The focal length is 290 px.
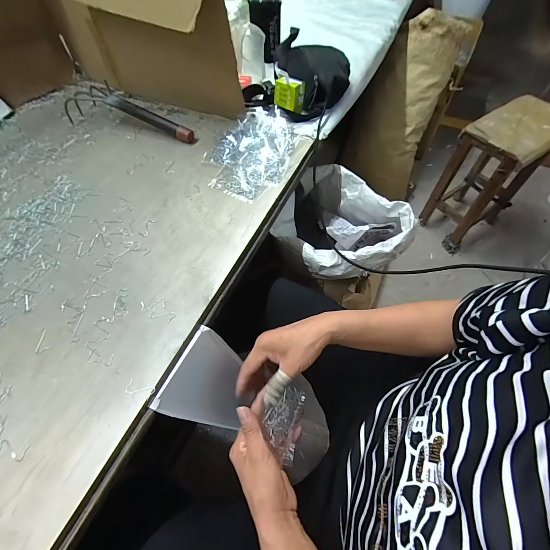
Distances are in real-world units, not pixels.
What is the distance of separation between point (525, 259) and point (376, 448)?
1.516 metres

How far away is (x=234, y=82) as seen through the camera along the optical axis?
570 millimetres

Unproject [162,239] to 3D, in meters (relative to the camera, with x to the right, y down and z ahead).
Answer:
(-0.186, -0.058, 0.481)

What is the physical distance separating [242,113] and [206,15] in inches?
7.95

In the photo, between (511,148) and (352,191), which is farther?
(511,148)

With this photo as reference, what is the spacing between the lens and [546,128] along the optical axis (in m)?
1.016

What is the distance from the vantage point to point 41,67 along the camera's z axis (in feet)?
2.489

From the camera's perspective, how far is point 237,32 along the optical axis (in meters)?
0.628

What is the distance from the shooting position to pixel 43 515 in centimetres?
29.8

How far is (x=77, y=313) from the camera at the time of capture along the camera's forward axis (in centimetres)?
41.5

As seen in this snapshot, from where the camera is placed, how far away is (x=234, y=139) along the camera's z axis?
59.0 cm

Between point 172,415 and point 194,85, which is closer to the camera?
point 172,415

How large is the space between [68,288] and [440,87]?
66.36 inches

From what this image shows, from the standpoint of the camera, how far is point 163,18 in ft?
1.564

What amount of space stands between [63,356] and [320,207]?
681mm

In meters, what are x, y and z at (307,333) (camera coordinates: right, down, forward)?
(0.040, 0.072, 0.355)

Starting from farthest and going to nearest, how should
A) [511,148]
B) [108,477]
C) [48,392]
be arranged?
[511,148]
[48,392]
[108,477]

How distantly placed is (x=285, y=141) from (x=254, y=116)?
0.383 ft

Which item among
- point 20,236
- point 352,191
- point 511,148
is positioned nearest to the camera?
point 20,236

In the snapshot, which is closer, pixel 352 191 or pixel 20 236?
pixel 20 236

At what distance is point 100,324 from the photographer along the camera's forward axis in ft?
1.330

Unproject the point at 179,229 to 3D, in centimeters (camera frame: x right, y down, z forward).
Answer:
(-16.1, -7.7, 49.0)

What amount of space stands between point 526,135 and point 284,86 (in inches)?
37.38
